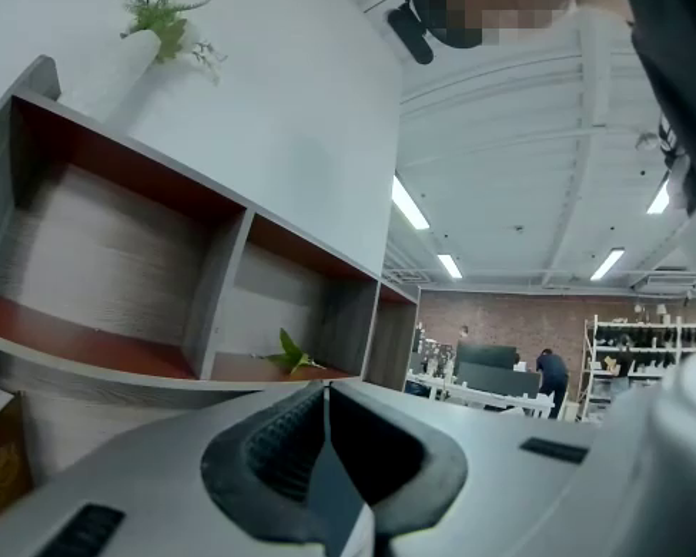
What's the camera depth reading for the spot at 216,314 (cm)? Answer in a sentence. In camera coordinates, the spot at 216,314 has a depth of 20.6 centimetres.
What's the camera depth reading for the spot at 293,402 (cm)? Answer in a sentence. In camera coordinates, the spot at 293,402 has a depth of 8.4 centimetres.
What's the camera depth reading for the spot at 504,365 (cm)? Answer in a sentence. In camera coordinates, the spot at 504,365 has a depth of 184.1 centimetres.
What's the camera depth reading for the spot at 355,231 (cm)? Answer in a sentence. In camera coordinates, the spot at 355,231 has a depth of 64.6 centimetres.
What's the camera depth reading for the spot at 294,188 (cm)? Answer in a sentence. In camera coordinates, the spot at 294,188 has a depth of 46.0 centimetres.
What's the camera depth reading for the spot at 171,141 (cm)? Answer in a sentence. In camera coordinates, the spot at 171,141 has a depth of 24.9 centimetres.
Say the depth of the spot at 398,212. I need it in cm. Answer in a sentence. The distance between the lens and the spot at 398,212 is 312.7 centimetres.
